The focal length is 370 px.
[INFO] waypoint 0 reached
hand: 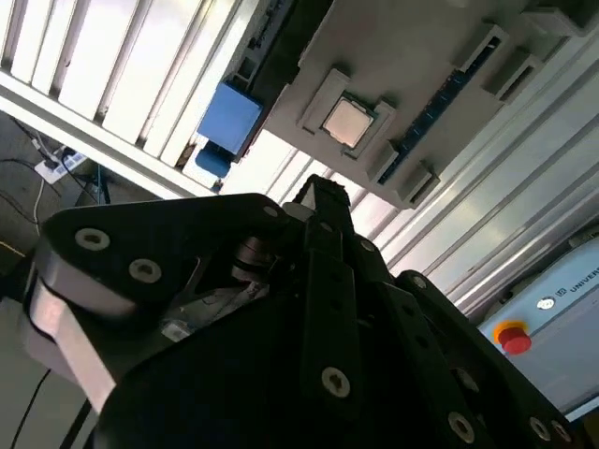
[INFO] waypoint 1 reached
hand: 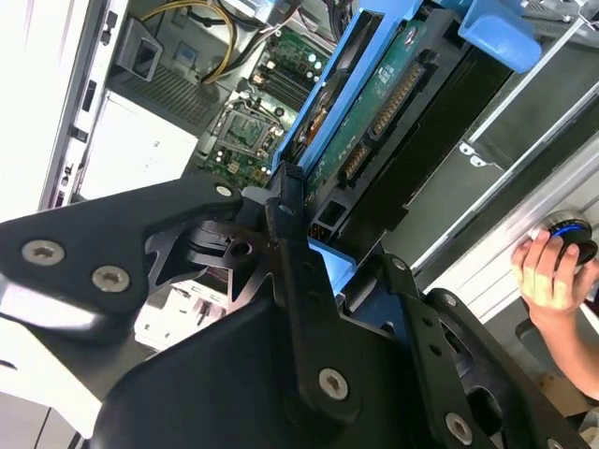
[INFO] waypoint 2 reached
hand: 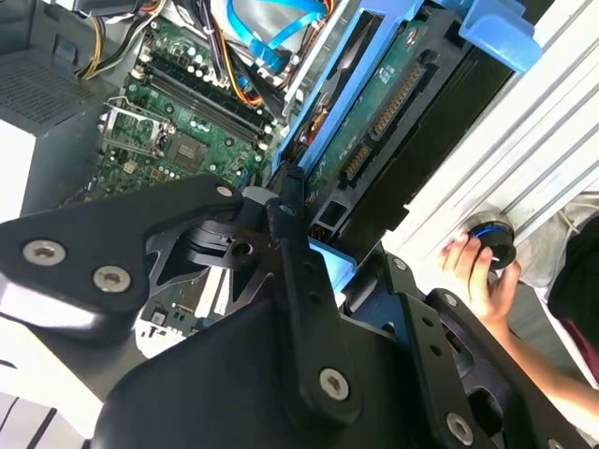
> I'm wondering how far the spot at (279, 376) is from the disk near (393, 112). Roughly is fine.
79 mm
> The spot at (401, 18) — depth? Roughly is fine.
114 mm
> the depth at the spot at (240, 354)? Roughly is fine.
69 mm
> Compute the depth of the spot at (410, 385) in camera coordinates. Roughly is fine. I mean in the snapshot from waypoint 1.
77 mm
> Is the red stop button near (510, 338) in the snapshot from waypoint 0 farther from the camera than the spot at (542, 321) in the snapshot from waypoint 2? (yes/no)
no
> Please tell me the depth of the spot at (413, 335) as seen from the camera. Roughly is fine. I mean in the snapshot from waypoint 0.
85 mm
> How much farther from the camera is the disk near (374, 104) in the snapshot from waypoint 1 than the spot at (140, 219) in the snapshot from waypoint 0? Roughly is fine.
29 mm
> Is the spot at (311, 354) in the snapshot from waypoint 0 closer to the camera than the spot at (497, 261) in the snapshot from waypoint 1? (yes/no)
yes
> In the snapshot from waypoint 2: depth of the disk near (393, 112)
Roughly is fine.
108 mm
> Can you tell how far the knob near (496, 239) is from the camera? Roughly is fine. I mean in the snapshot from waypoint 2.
460 mm
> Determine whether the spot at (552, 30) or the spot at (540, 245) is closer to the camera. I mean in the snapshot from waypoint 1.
the spot at (552, 30)
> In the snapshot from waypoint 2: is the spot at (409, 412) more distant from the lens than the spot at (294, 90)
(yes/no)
no
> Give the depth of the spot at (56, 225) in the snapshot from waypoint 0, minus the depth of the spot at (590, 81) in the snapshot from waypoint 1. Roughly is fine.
-210 mm
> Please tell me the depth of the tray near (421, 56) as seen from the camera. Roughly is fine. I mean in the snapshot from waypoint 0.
288 mm
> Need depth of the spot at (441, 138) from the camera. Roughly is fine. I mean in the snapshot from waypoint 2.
107 mm
